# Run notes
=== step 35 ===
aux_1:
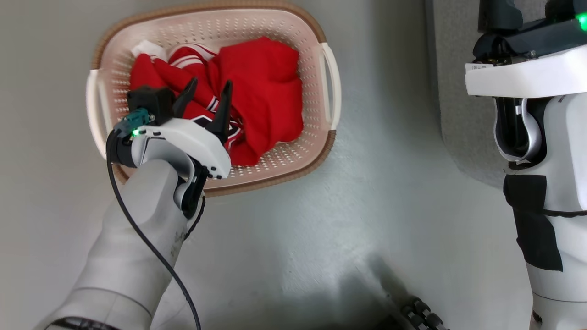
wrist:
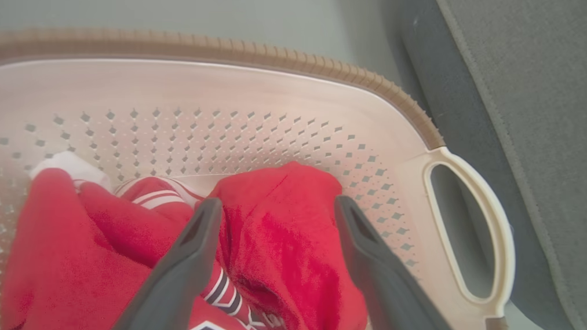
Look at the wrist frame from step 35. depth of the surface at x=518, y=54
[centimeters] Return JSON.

{"answer_cm": 28.9}

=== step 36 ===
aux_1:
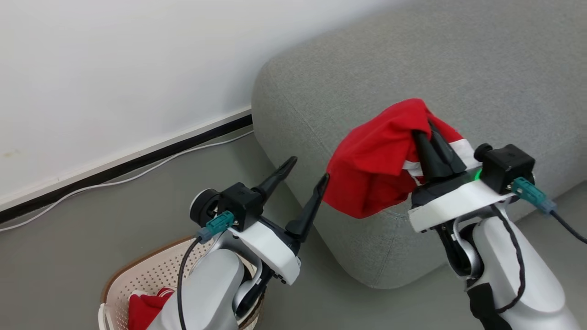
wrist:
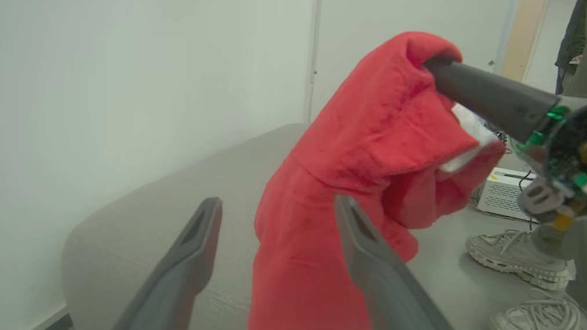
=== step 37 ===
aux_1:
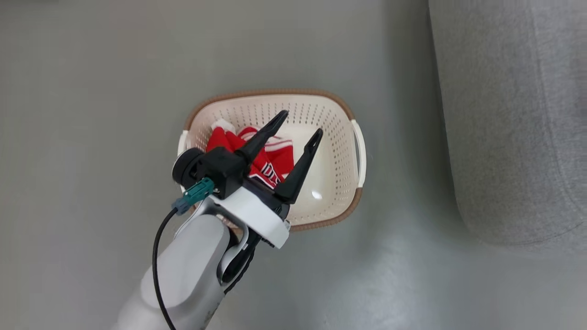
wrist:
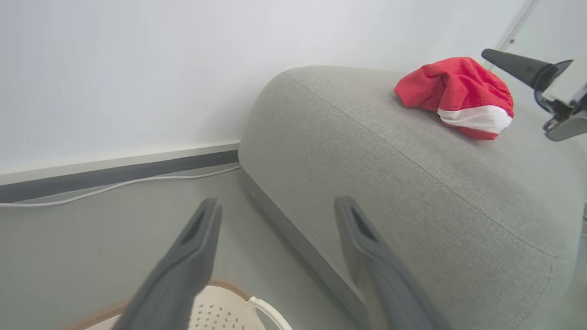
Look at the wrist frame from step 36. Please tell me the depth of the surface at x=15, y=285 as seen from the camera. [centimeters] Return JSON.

{"answer_cm": 52.6}

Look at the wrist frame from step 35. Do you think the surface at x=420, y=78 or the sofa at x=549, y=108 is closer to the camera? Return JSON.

{"answer": "sofa at x=549, y=108"}

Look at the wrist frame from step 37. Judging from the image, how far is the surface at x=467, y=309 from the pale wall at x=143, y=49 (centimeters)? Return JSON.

{"answer_cm": 63.8}

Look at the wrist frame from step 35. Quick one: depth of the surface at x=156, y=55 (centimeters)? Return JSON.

{"answer_cm": 15.3}

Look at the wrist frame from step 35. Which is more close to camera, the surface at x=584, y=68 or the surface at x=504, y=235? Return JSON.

{"answer": "surface at x=504, y=235"}

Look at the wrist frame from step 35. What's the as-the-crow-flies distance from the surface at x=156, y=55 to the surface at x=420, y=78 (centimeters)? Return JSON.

{"answer_cm": 34.6}

